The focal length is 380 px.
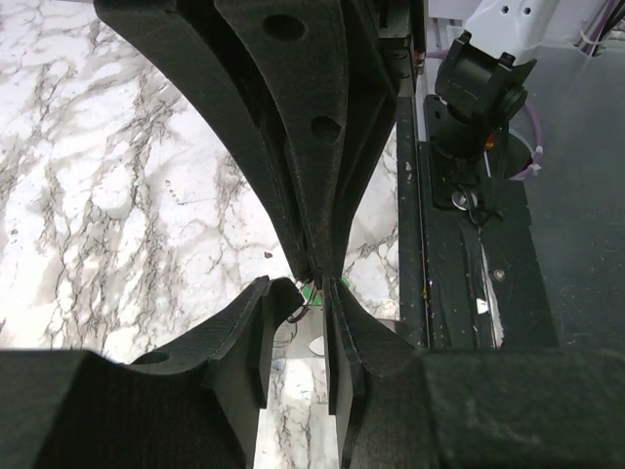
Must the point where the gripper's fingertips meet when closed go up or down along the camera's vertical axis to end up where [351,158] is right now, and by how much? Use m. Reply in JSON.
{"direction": "up", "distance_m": 0.048}

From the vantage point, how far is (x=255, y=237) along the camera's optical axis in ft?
1.372

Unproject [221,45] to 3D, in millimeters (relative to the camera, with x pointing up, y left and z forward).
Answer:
(43, 21, 85)

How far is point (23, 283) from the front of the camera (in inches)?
14.89

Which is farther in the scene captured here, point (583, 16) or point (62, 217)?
point (583, 16)

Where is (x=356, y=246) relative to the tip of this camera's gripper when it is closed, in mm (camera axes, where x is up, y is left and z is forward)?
(11, -52, 269)

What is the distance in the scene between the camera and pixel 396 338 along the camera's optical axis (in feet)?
0.288

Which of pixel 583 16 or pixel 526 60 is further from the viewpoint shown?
pixel 583 16

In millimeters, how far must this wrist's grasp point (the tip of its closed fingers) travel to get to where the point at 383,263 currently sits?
271

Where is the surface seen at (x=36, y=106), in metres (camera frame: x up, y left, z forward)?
(0.181, 0.378, 0.513)

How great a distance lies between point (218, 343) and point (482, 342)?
34.8cm

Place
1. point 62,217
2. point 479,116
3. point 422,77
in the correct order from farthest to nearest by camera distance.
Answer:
point 422,77 → point 62,217 → point 479,116

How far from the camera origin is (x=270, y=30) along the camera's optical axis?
0.245ft

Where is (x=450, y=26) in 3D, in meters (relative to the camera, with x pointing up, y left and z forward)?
(0.362, -0.230, 0.646)

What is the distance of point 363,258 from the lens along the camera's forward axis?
41.1 cm

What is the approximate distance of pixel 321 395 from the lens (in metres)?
0.336

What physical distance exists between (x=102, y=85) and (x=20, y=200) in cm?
20.9

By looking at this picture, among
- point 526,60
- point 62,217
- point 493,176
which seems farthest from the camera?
point 493,176

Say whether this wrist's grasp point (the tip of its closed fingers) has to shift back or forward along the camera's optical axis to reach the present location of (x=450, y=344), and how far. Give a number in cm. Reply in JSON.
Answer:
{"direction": "forward", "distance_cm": 21.8}

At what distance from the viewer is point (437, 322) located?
1.240 feet

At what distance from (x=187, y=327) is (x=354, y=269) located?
0.175m

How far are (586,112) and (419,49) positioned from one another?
55.8 centimetres

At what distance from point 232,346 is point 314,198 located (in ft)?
0.193

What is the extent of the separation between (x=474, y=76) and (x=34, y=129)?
0.533 meters

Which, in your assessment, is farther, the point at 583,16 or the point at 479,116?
the point at 583,16

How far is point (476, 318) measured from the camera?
0.381 m

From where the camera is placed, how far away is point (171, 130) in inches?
19.60
